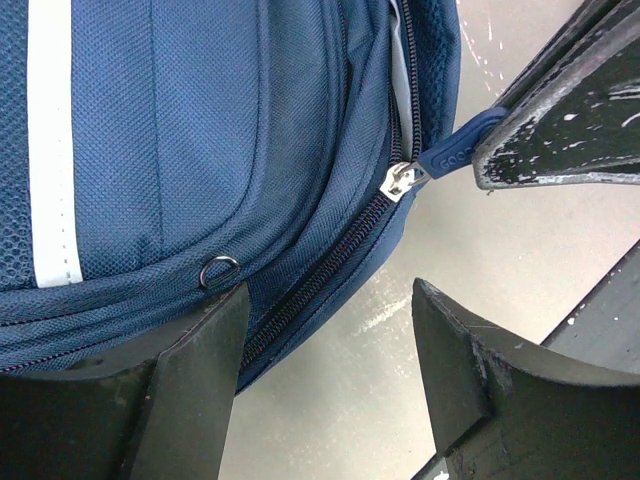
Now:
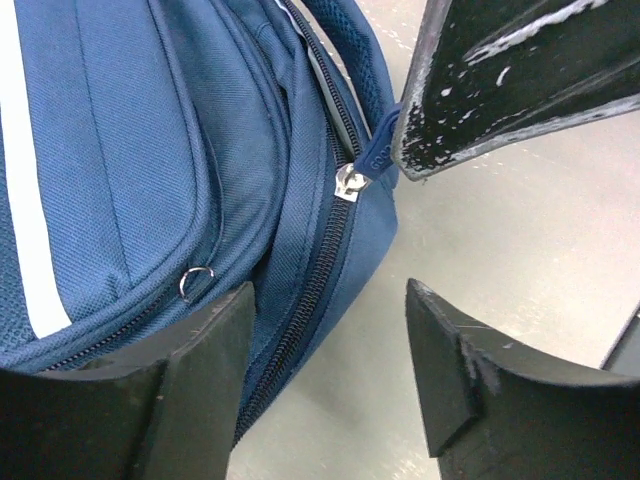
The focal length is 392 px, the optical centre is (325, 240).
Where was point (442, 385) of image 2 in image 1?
on the gripper
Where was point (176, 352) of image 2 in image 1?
on the gripper
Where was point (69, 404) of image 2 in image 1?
on the gripper
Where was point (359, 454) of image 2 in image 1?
[309, 390]
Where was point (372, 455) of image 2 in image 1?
[321, 393]
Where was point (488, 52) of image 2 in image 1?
moved
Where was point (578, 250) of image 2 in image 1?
[541, 251]
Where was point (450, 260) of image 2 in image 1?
[434, 229]
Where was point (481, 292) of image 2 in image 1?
[453, 266]
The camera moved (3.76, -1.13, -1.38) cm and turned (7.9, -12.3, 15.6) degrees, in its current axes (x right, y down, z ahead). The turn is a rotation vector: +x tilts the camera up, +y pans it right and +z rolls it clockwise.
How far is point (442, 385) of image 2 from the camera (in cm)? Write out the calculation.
Same point in image 1: it moves with the camera, so can't triangulate
Depth by eye ~ 9.5 cm
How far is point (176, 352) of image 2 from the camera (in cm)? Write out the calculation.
Same point in image 1: it moves with the camera, so can't triangulate
Depth by eye ~ 8.1 cm
